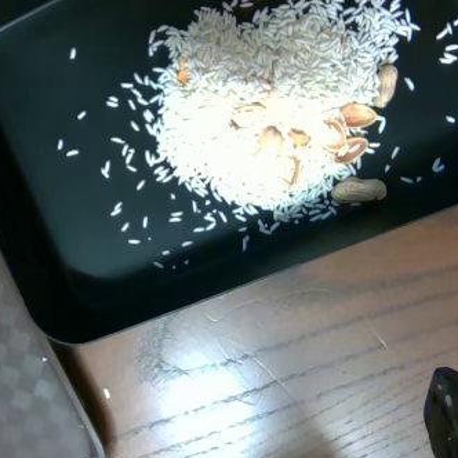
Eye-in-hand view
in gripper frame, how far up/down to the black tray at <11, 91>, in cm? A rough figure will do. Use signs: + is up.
5
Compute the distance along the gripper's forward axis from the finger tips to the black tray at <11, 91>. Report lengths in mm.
194
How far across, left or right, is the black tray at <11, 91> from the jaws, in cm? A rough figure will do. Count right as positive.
-11
